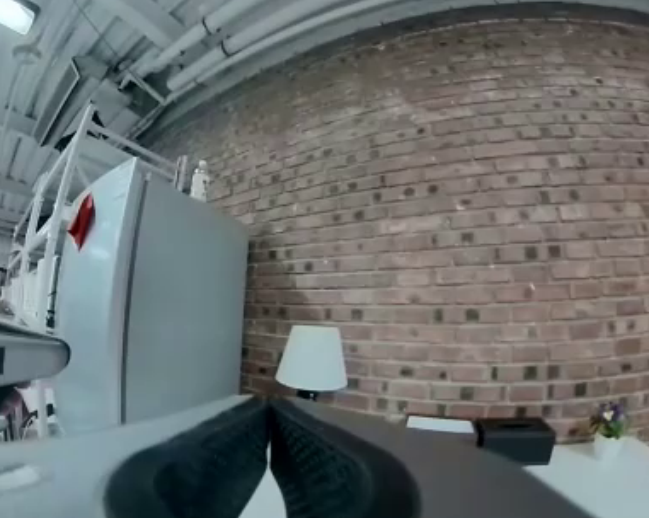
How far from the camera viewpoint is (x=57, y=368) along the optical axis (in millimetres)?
119

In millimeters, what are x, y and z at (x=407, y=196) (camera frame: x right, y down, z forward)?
(295, -216, 911)

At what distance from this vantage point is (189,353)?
0.693 meters

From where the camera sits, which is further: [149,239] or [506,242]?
[506,242]

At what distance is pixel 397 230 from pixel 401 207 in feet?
0.285

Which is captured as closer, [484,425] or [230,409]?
[230,409]

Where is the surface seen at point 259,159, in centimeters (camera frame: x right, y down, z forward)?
(-30.0, -48.8, 119.3)

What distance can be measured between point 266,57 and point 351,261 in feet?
4.480

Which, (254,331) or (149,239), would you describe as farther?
(254,331)

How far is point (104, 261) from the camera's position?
50.2 cm

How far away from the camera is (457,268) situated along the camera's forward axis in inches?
31.91

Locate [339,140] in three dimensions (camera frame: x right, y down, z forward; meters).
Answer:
(0.075, -0.492, 1.053)

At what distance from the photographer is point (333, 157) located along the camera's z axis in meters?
1.048

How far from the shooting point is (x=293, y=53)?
128.8 cm

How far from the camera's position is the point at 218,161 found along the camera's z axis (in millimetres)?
1308

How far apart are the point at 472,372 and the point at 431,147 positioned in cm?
75.9

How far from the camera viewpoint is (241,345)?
94.8cm

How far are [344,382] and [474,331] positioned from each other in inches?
16.60

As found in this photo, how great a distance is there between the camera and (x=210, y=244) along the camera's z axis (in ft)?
2.680

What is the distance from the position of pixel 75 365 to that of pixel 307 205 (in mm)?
984

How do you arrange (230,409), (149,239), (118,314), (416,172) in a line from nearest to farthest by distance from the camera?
(230,409) < (118,314) < (149,239) < (416,172)

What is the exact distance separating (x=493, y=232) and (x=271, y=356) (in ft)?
2.919

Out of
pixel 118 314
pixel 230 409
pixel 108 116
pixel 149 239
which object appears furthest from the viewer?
pixel 108 116
